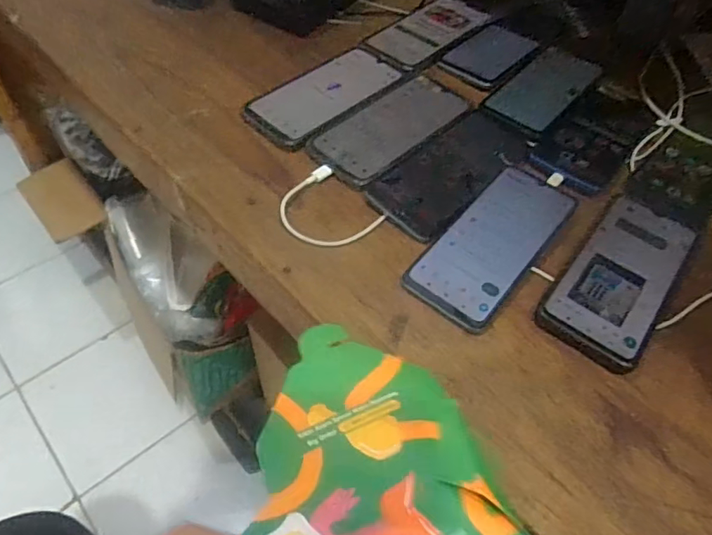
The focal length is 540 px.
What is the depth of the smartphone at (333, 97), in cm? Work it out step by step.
Edges: (261, 131), (383, 61)
Actual size parallel to the image plane ≈ 14.5 cm
Apparent size = sqrt((383 - 261)^2 + (131 - 61)^2) = 141 px
Depth = focal length * actual size / apparent size = 540 * 14.5 / 141 = 55.5 cm
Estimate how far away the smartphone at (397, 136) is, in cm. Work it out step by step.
Edges: (333, 168), (449, 91)
Actual size parallel to the image plane ≈ 13.8 cm
Apparent size = sqrt((449 - 333)^2 + (168 - 91)^2) = 139 px
Depth = focal length * actual size / apparent size = 540 * 13.8 / 139 = 53.6 cm
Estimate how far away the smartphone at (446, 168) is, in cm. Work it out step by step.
Edges: (393, 223), (507, 122)
Actual size parallel to the image plane ≈ 14.0 cm
Apparent size = sqrt((507 - 393)^2 + (223 - 122)^2) = 152 px
Depth = focal length * actual size / apparent size = 540 * 14.0 / 152 = 49.7 cm
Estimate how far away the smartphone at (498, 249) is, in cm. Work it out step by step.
Edges: (537, 178), (438, 311)
Actual size parallel to the image plane ≈ 13.9 cm
Apparent size = sqrt((537 - 438)^2 + (311 - 178)^2) = 166 px
Depth = focal length * actual size / apparent size = 540 * 13.9 / 166 = 45.2 cm
